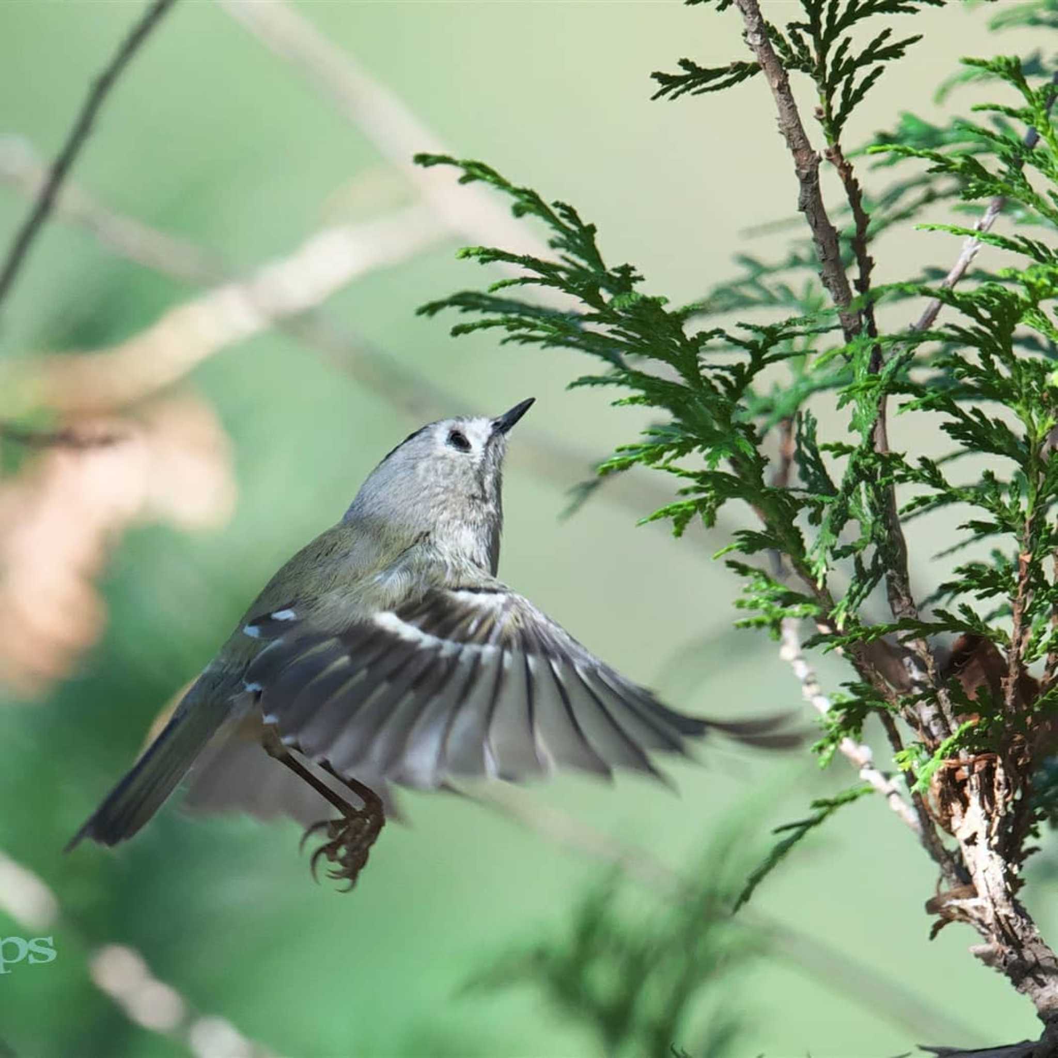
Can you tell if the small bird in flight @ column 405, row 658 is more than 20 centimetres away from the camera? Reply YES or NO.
YES.
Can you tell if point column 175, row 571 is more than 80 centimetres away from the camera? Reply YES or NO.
NO.
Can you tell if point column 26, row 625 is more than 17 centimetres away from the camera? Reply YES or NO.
YES.
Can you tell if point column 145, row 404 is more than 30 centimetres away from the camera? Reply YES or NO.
YES.
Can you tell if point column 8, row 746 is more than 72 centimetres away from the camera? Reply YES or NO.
NO.
